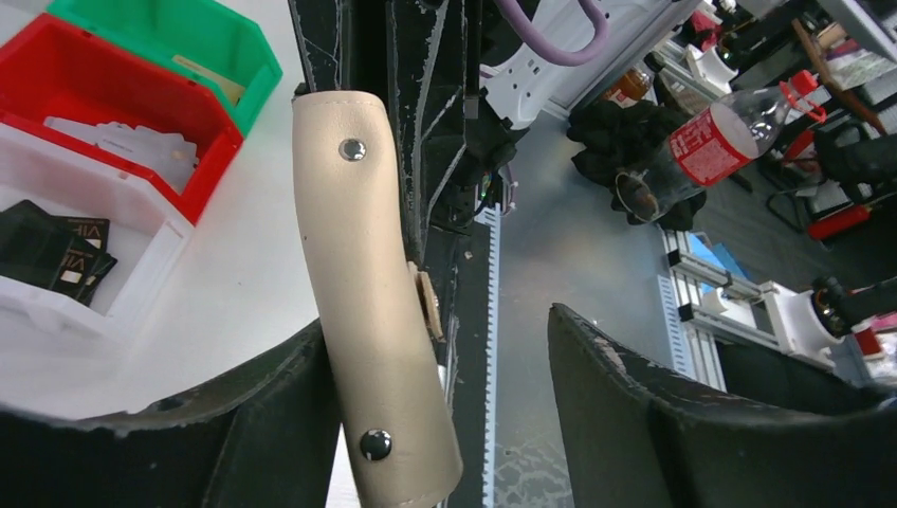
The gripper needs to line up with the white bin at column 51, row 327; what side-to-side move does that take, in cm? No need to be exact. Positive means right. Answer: -32
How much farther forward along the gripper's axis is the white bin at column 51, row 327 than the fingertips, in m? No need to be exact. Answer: 0.10
